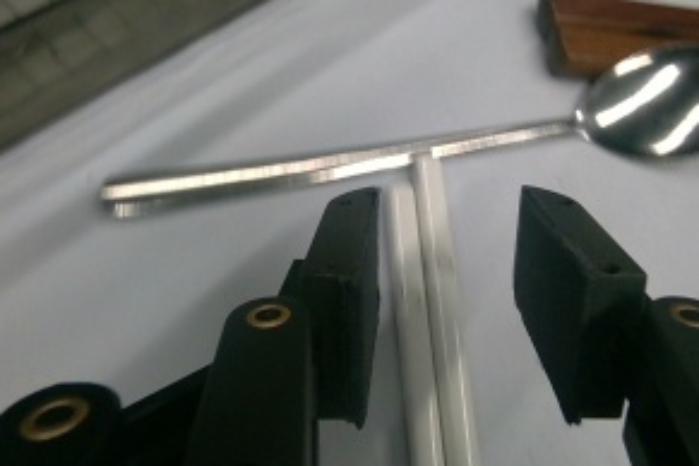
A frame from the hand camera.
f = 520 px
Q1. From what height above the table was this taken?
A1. around 12cm

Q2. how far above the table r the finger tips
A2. around 2cm

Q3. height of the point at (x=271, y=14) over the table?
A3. around 0cm

